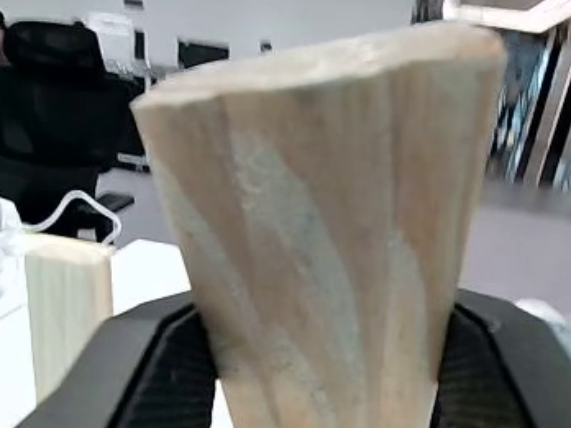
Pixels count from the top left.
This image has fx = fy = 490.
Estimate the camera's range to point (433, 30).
It's about 6.6 cm away.
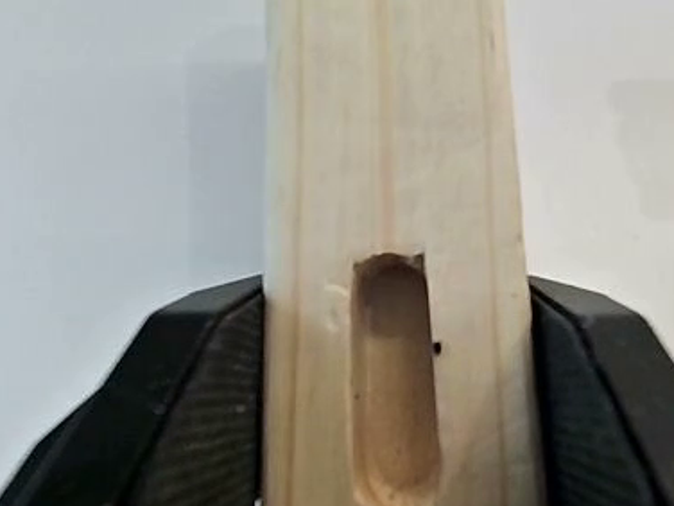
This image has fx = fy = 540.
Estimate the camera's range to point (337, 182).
It's about 8.8 cm away.
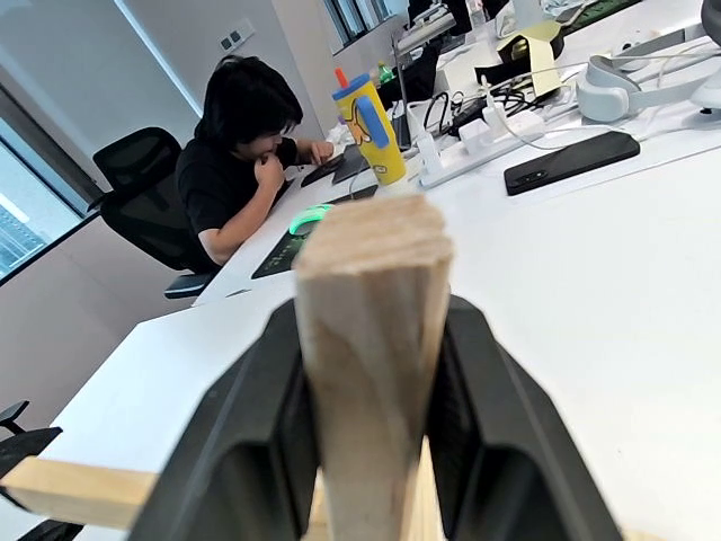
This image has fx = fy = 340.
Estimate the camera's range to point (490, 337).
It's about 6.7 cm away.
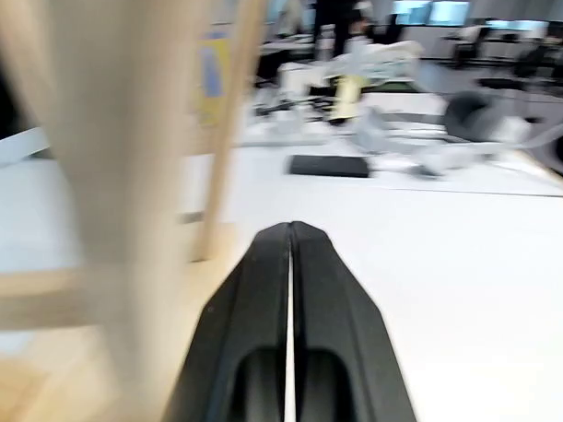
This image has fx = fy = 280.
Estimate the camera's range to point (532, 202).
It's about 41.4 cm away.
